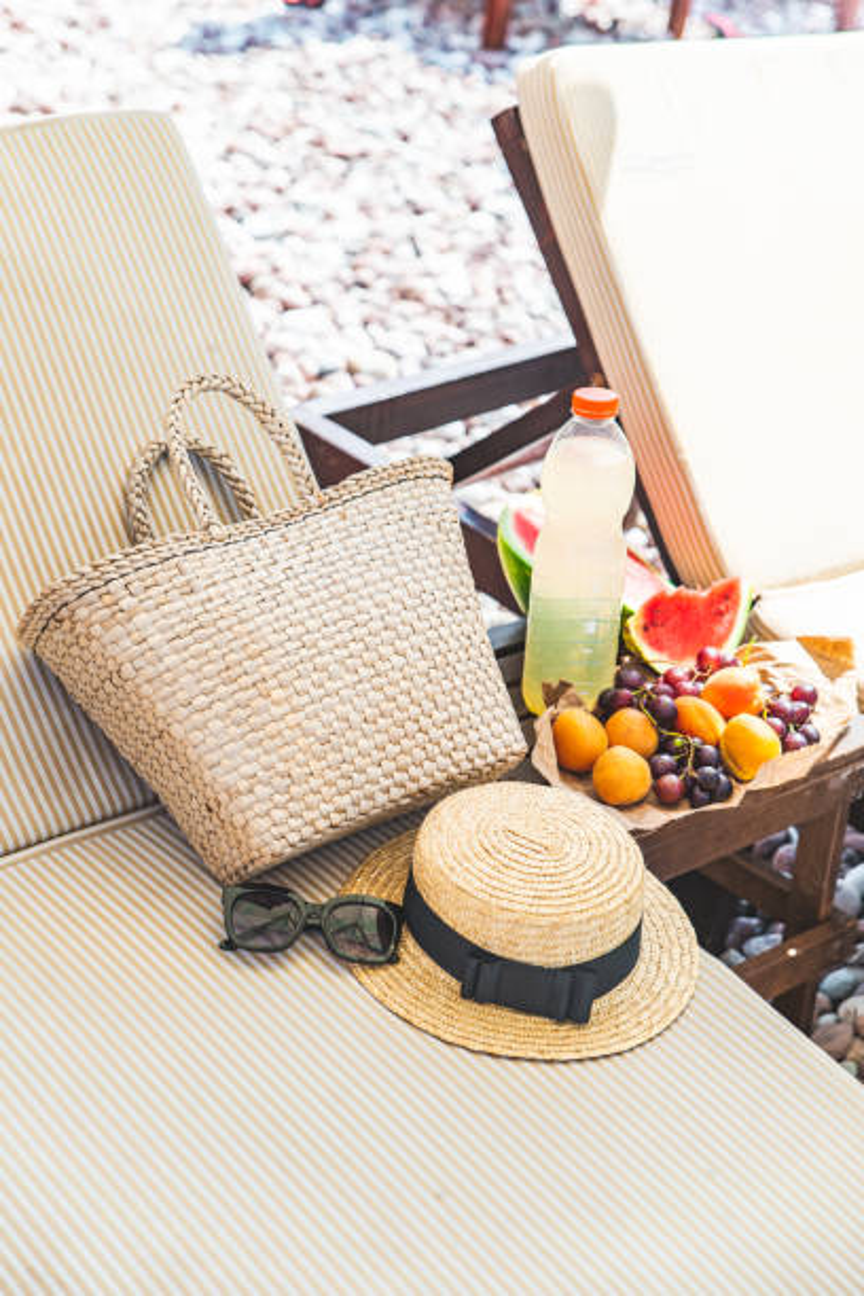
Operator: For my lab report, what is the width of the black ribbon on hat at <517, 975> in metres?
Robot: The black ribbon on hat at <517, 975> is approximately 0.04 m in width.
Operator: I'm curious how wide the woven straw basket is. [metres]
Robot: Side to side, the width of the woven straw basket is about 0.40 m.
Operator: Tell me if the straw sun hat at <528, 928> would slide into a 0.67 m opening without touching the sides. (Y/N)
Robot: Y
Operator: Width across the lemonade bottle at <579, 553>, please. [metres]
Robot: In reality, the lemonade bottle at <579, 553> is 0.08 m wide.
